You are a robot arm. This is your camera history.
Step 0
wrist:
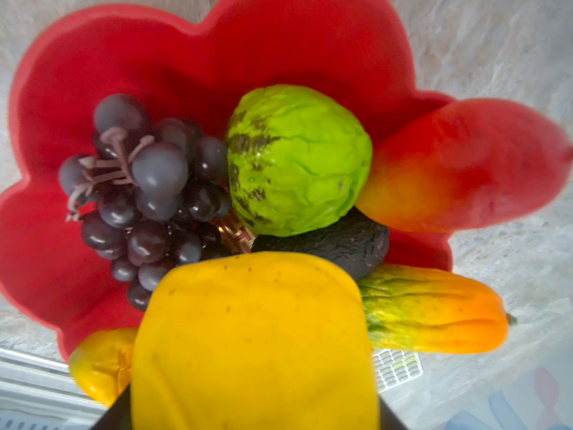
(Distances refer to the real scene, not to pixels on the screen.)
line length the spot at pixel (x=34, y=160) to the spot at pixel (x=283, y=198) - 99 mm.
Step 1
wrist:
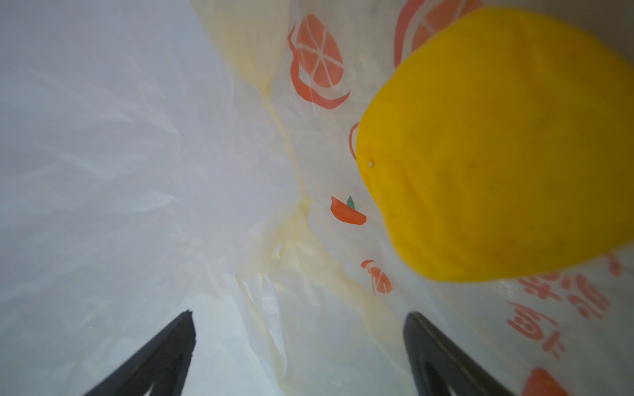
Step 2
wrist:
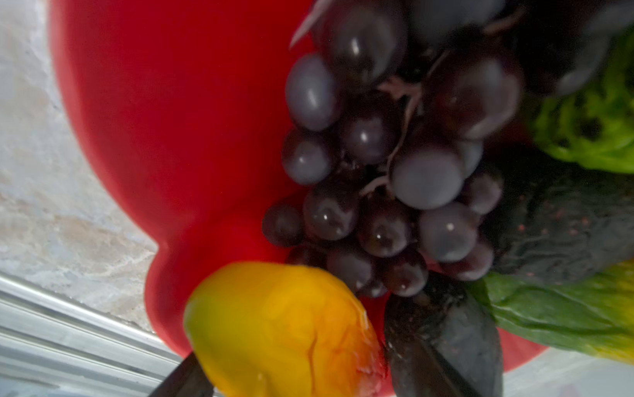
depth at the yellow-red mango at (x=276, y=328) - 60 mm.
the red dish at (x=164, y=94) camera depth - 60 mm.
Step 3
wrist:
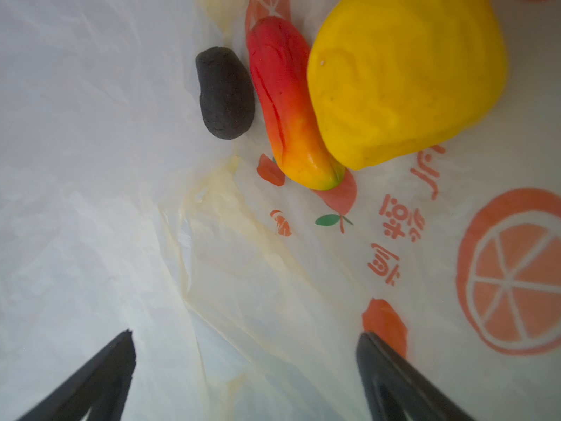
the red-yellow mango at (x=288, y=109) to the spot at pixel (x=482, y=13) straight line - 99 mm.
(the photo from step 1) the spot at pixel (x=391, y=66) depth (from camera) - 113 mm.
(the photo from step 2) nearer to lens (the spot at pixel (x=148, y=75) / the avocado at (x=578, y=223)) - The spot at pixel (x=148, y=75).
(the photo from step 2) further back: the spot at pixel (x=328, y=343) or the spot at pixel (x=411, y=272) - The spot at pixel (x=411, y=272).
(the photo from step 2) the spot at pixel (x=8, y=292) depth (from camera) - 133 mm.
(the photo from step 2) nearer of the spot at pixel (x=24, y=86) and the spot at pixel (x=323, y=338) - The spot at pixel (x=323, y=338).
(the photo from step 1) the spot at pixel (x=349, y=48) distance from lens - 126 mm.
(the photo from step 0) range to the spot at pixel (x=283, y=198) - 92 mm.
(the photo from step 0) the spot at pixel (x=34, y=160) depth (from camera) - 81 mm.
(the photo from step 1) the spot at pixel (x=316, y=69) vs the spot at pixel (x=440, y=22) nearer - The spot at pixel (x=440, y=22).
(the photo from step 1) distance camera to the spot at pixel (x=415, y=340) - 87 mm.
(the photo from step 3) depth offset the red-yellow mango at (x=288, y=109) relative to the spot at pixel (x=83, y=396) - 112 mm.
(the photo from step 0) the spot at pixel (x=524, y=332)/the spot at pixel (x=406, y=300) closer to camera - The spot at pixel (x=406, y=300).
